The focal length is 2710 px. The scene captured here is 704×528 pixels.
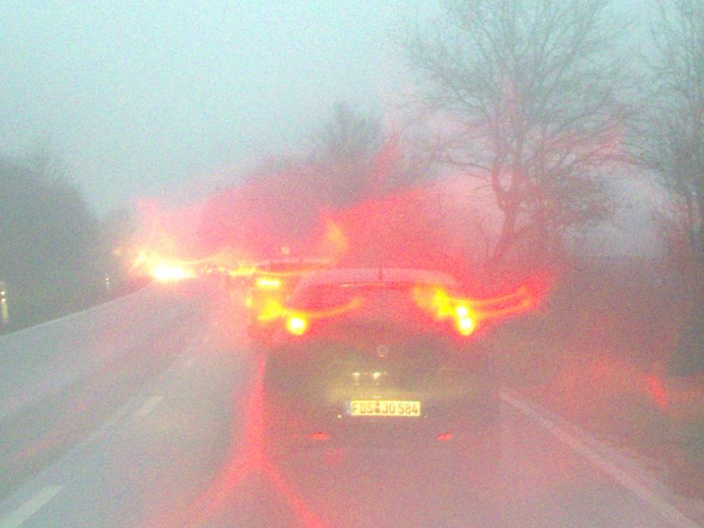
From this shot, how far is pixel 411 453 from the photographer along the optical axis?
17.7 metres

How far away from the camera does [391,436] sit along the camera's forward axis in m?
17.7

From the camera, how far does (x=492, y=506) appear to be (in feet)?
58.1

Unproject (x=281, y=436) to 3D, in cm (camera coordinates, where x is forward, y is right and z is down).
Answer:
(1766, -46, 112)

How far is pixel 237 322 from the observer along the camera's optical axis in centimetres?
4621

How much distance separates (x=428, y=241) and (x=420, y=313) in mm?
507

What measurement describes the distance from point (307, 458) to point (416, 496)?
76cm

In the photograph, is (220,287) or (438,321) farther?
(220,287)

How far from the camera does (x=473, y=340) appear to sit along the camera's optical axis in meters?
17.7

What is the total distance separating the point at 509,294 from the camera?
1787 centimetres

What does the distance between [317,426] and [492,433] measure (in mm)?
1149

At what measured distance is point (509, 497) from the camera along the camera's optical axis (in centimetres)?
1764

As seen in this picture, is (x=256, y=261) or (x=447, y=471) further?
(x=256, y=261)

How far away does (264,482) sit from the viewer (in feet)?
57.8

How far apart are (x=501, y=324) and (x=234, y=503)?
83.6 inches

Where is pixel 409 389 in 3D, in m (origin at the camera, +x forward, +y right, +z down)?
(17.74, 0.38, 0.81)

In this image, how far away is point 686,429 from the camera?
2371cm

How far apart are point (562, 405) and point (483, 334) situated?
0.80 metres

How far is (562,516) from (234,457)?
217cm

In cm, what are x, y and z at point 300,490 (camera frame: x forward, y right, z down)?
(1764, -33, 147)

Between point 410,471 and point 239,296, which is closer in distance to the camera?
point 410,471
